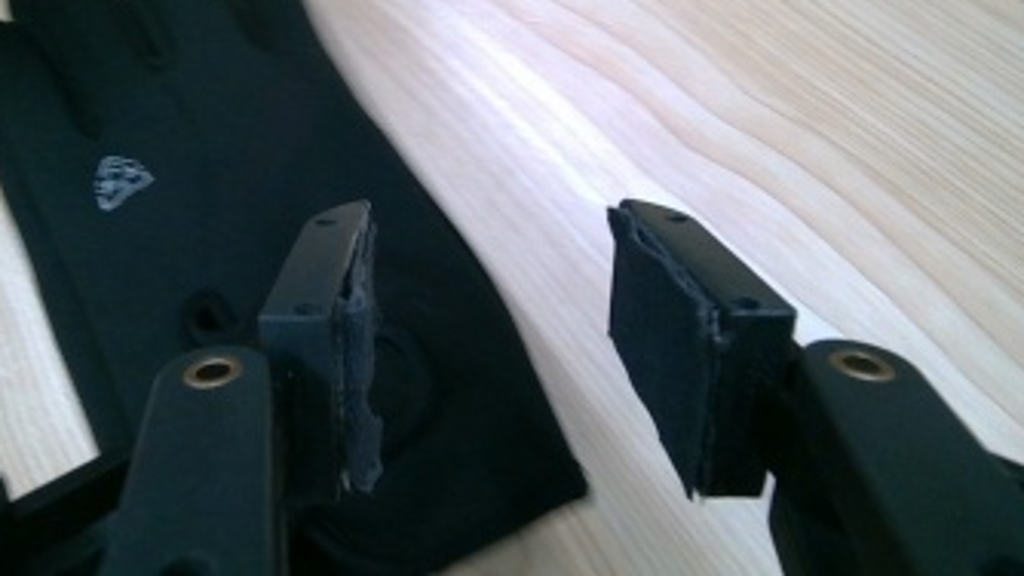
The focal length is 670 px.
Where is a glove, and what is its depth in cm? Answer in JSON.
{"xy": [179, 127], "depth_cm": 18.7}
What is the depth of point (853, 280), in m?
0.174
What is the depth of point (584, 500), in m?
0.155
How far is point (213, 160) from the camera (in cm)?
18.2
